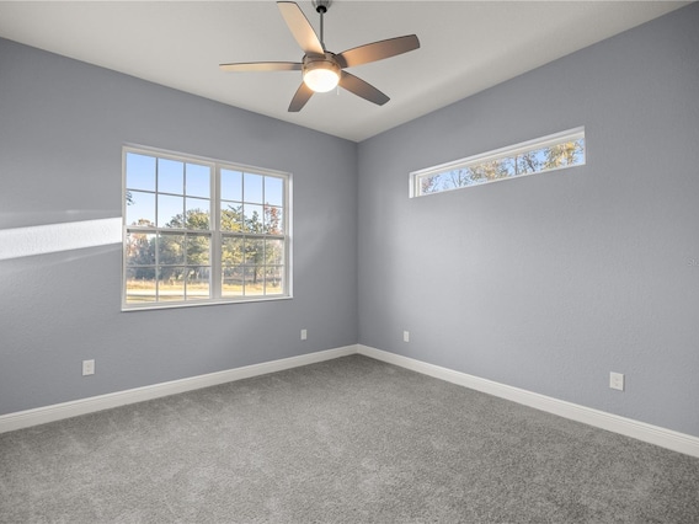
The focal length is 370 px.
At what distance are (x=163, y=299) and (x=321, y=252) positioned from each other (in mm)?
1932

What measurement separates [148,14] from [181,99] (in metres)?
1.11

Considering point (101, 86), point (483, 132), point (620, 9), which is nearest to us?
point (620, 9)

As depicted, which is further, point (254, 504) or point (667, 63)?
point (667, 63)

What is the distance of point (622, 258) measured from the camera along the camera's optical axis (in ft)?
9.01

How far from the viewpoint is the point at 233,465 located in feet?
7.28

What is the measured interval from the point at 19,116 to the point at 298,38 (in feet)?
7.67

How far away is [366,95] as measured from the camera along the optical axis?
257 centimetres

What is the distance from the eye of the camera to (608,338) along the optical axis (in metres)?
2.81

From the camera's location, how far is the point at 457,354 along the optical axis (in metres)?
3.82

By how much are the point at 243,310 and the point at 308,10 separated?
2.81 meters

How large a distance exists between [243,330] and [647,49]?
4129 mm

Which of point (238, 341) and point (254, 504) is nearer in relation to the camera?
point (254, 504)

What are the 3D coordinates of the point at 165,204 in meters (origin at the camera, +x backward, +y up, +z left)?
(-3.47, 0.55, 1.78)

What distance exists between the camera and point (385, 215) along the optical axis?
4636 mm

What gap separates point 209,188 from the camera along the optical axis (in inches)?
148

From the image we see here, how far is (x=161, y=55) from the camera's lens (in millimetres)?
2892

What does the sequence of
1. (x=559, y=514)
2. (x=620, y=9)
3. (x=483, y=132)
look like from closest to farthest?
(x=559, y=514) < (x=620, y=9) < (x=483, y=132)

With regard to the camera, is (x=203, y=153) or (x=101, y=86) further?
(x=203, y=153)

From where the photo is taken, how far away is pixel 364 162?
4.92 meters

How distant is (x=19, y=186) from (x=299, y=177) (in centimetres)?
261

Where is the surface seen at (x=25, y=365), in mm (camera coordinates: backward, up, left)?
(-2691, -790, 2466)

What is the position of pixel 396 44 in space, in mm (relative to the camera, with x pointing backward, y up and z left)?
(-2002, 1185, -256)
